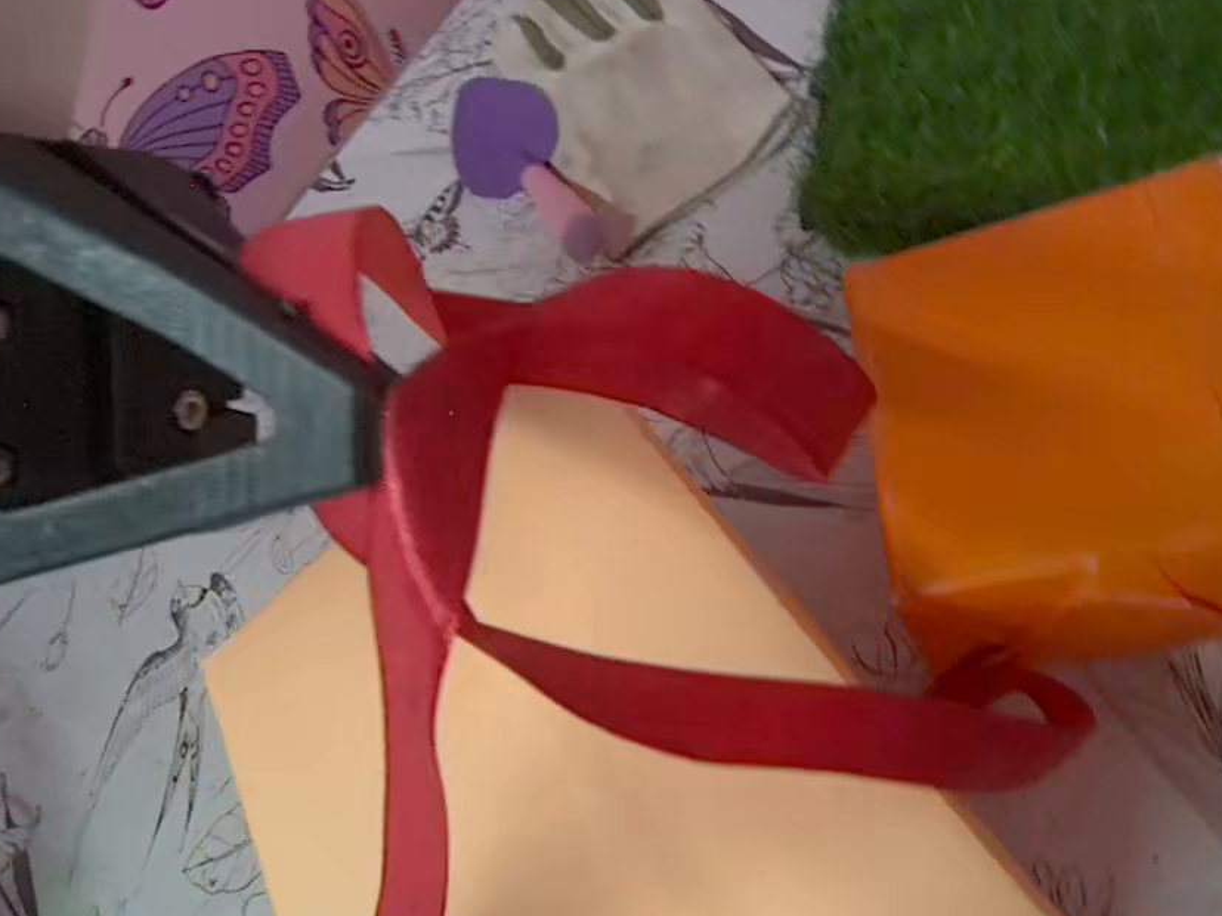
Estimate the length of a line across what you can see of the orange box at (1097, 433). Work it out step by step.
True size ≈ 14.6 cm
Edge pixels: (1031, 213), (1161, 647)
Size in the image = √((1161 - 1031)² + (647 - 213)²) = 453 px
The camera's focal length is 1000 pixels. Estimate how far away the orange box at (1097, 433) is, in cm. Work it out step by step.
Depth = focal length × true size / size in the image = 1000 × 14.6 / 453 = 32.2 cm
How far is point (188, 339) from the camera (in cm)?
14.3
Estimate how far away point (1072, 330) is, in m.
0.33
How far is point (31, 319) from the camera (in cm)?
15.4
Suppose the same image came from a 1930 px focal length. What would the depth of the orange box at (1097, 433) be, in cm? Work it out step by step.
Depth = focal length × true size / size in the image = 1930 × 14.6 / 453 = 62.2 cm
